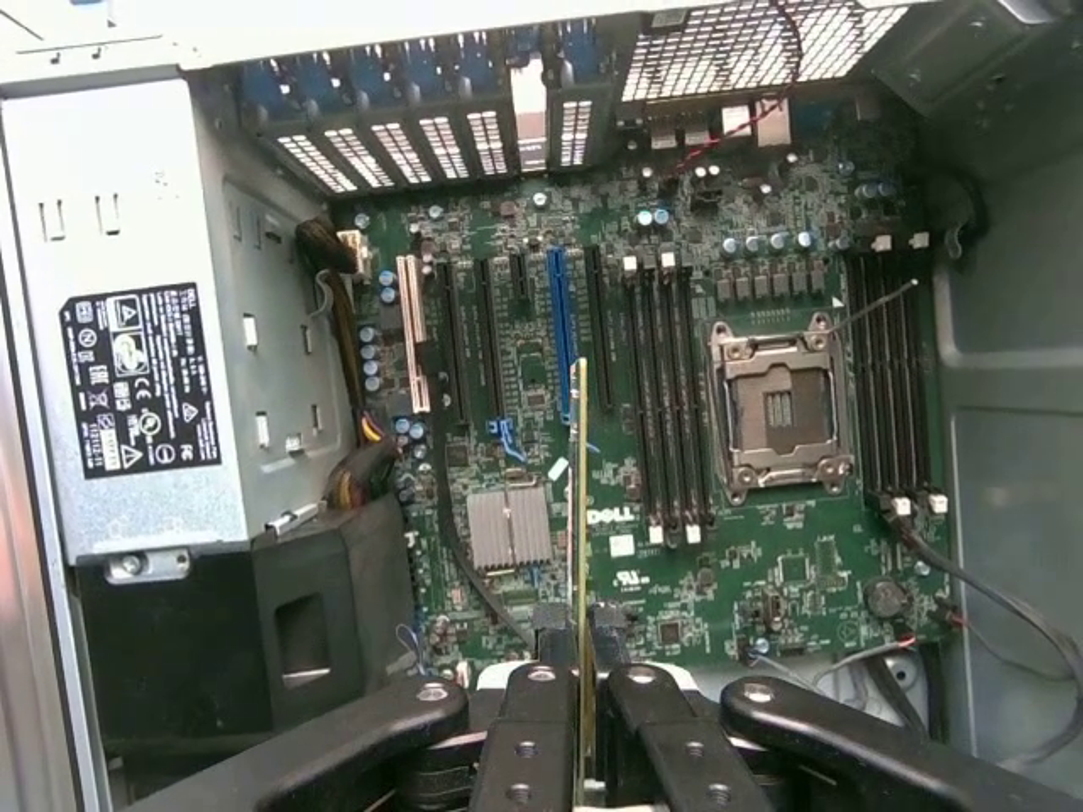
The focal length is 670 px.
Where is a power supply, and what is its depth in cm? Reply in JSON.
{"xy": [154, 339], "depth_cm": 23.2}
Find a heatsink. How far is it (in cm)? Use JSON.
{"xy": [510, 530], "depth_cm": 37.1}
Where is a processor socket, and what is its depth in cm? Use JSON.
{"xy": [779, 408], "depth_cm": 37.0}
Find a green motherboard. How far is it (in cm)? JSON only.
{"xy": [677, 577], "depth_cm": 37.9}
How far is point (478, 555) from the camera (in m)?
0.371
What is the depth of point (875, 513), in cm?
37.0
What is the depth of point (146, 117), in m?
0.226
